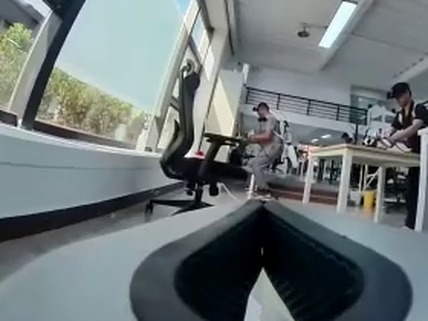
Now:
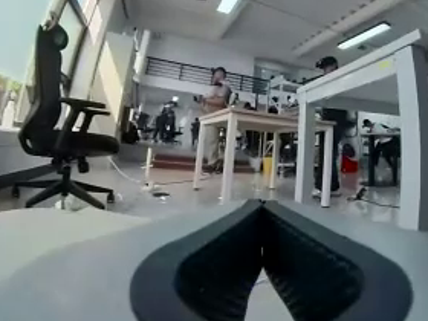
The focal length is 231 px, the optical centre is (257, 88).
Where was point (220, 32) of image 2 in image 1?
[320, 65]
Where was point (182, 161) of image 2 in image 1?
[291, 190]
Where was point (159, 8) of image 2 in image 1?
[262, 45]
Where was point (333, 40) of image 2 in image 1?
out of view
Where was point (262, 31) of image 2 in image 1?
[361, 62]
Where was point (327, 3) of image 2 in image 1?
out of view
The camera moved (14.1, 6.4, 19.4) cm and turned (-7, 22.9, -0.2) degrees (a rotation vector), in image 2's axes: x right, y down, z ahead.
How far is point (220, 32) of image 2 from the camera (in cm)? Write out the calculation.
In image 1: (320, 65)
Lens distortion: small
Corrected for the turn = (320, 65) rotated by (7, -22.9, 0.2) degrees = (226, 37)
Shift in x = 226 - 220 = 6 px, too small to triangulate
Depth ~ 457.2 cm
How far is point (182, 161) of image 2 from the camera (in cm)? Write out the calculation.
In image 1: (291, 190)
Lens distortion: too large to triangulate
Depth ~ 348.6 cm
